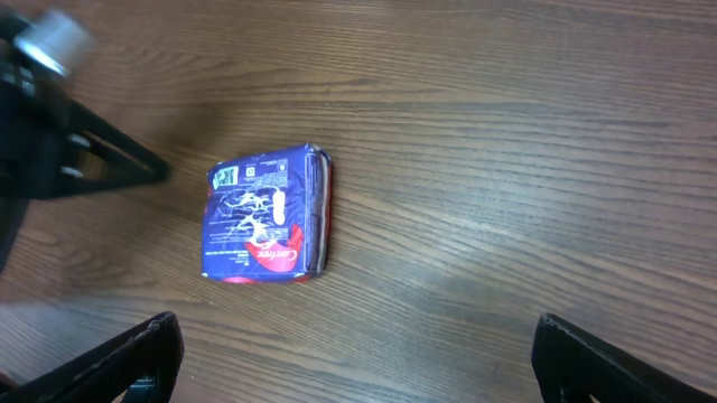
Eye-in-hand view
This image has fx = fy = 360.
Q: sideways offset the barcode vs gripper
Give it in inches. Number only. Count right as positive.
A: -5.0
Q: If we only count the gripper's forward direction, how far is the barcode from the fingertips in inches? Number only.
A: 10.4
